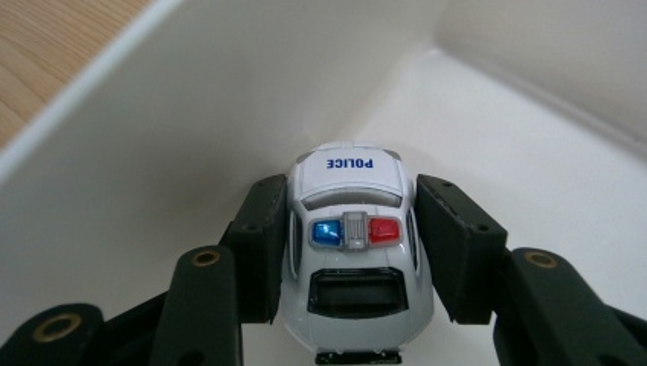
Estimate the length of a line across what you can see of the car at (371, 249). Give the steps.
Real span ≈ 3.7 cm
Opposite edges: (286, 249), (423, 249)
Span in the image = 423 - 286 = 137 px
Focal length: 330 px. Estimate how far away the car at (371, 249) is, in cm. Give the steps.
Distance from the camera = focal length · real span / span in the image = 330 · 3.7 / 137 = 8.9 cm
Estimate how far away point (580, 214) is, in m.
0.126
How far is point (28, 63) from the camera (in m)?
0.168
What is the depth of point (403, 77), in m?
0.144
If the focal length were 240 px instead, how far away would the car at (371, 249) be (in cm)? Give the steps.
Distance from the camera = focal length · real span / span in the image = 240 · 3.7 / 137 = 6.5 cm
